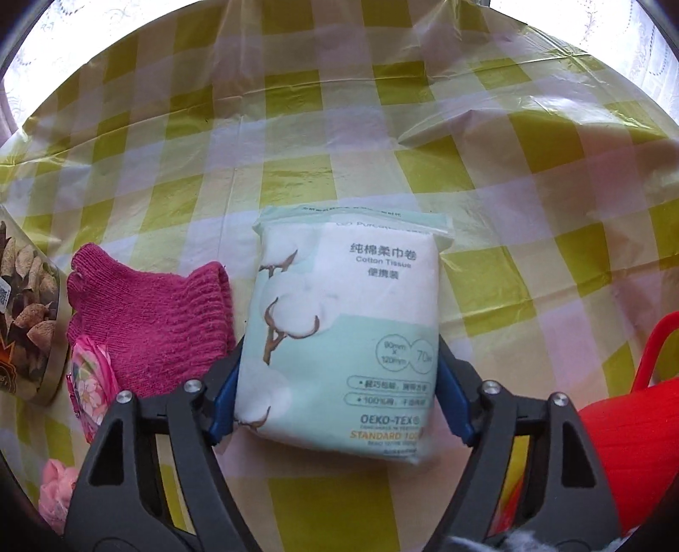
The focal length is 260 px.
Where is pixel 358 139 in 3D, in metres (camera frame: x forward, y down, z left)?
(0.209, -0.108, -0.013)

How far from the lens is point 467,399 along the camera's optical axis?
0.068 m

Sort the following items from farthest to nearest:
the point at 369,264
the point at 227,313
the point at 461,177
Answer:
the point at 461,177
the point at 227,313
the point at 369,264

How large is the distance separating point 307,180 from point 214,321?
4.85 inches

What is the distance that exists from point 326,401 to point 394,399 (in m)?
0.022

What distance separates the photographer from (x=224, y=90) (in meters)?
0.204

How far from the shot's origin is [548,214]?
0.529ft

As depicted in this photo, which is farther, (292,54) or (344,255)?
(292,54)

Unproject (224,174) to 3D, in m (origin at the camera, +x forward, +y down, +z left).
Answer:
(0.193, -0.074, 0.099)

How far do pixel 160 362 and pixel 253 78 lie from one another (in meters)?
0.261

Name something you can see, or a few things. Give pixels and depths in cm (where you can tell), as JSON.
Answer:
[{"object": "red plastic container", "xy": [637, 446]}, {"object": "yellow-checked tablecloth", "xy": [382, 128], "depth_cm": 21.3}, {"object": "magenta knit glove", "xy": [157, 314], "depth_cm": 11.9}, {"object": "pale green cotton tissue pack", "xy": [344, 331], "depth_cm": 8.4}]

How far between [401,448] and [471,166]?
0.676 ft

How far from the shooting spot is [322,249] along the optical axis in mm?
104

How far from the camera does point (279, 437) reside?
6.9cm

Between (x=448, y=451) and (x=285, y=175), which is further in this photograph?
(x=285, y=175)

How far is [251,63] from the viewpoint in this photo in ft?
0.648

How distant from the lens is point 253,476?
8.7cm

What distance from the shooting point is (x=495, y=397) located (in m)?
0.064
